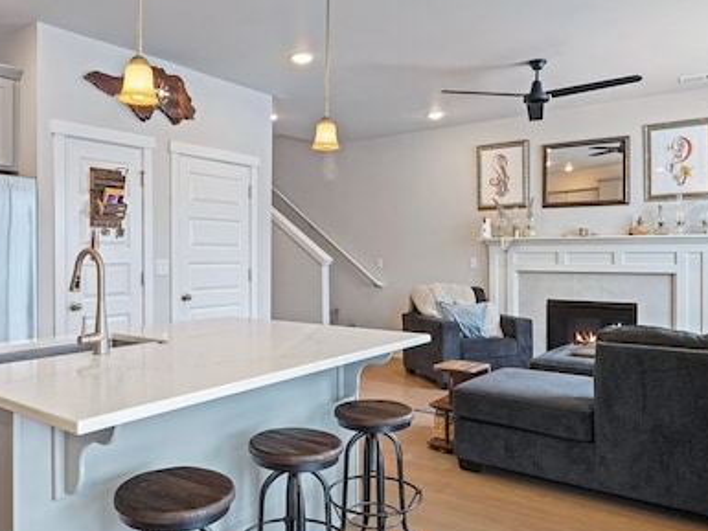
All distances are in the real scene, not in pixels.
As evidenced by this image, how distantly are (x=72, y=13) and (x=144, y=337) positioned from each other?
7.61 feet

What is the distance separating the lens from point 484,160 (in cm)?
701

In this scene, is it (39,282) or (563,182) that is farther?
(563,182)

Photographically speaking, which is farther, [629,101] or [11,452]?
[629,101]

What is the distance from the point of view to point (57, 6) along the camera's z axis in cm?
354

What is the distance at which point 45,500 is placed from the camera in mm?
1579

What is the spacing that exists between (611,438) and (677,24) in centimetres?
282

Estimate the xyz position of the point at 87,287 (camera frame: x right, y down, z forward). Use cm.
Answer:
(-184, 15, 398)

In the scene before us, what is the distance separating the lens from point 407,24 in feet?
13.4

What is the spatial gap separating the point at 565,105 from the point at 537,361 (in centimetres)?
282

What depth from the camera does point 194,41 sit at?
4201 mm

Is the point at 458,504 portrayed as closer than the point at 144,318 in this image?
Yes

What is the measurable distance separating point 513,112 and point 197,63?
11.4 ft

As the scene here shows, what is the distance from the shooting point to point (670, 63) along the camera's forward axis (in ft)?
16.8

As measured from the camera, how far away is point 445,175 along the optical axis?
288 inches

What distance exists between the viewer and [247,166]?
5.30 meters

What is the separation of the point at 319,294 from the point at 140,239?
2.51 m

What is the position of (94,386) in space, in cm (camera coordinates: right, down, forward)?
(-72, 34, 160)

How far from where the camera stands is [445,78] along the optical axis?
5.31 m

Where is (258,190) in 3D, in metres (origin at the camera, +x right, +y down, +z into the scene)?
(-0.88, -0.68, 5.46)

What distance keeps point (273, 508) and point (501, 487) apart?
59.8 inches

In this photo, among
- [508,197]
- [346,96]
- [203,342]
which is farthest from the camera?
[508,197]

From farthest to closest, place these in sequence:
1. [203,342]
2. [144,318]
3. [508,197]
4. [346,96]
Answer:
1. [508,197]
2. [346,96]
3. [144,318]
4. [203,342]
